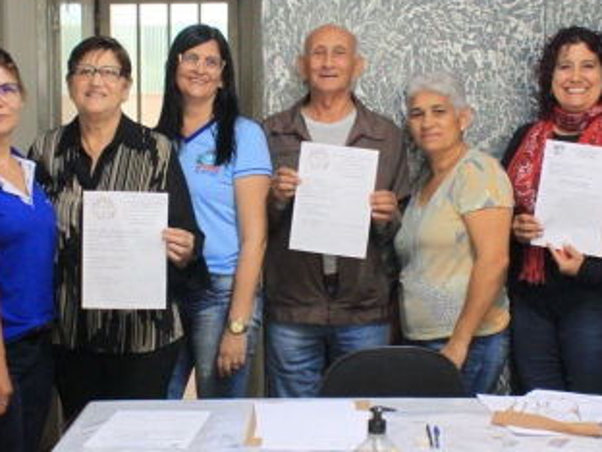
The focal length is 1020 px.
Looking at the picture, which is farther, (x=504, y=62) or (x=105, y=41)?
(x=504, y=62)

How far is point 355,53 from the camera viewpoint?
11.7ft

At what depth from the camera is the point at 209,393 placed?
3271 mm

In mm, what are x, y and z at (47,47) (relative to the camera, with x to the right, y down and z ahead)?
(-1308, -919, 5262)

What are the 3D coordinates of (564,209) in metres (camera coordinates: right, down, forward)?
(0.83, -0.05, 3.25)

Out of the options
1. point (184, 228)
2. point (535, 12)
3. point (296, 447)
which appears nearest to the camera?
point (296, 447)

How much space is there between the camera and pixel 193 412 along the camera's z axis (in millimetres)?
2565

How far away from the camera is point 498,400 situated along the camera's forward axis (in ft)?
8.56

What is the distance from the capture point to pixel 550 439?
2314mm

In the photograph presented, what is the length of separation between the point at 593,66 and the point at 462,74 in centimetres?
56

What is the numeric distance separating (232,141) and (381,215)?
529 millimetres

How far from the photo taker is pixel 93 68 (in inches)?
117

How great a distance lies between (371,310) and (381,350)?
1.42 feet

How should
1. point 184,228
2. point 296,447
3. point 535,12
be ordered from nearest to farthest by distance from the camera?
point 296,447 → point 184,228 → point 535,12

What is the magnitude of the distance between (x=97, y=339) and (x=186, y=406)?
49 centimetres

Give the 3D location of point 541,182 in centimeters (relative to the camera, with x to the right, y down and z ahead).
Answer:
(77, -14, 330)

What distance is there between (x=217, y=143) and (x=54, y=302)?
2.27 feet

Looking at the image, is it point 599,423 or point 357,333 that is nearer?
point 599,423

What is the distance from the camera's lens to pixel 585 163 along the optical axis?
3.24 m

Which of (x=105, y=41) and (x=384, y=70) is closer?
(x=105, y=41)

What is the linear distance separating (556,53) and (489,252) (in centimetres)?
75

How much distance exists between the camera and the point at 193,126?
10.6 feet

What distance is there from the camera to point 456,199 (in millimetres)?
3228
